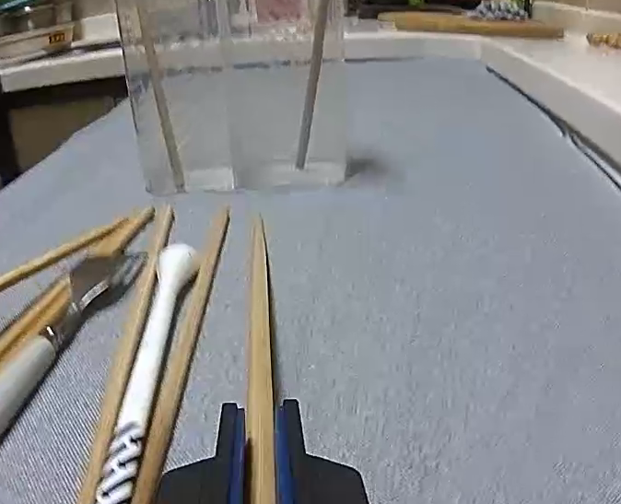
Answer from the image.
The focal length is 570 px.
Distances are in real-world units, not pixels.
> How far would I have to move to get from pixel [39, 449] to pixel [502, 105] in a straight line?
54 centimeters
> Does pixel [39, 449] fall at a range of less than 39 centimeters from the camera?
yes
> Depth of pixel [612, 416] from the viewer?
17 centimeters
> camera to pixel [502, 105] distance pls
56 centimeters
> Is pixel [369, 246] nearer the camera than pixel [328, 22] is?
yes
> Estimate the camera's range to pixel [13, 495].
15 centimeters
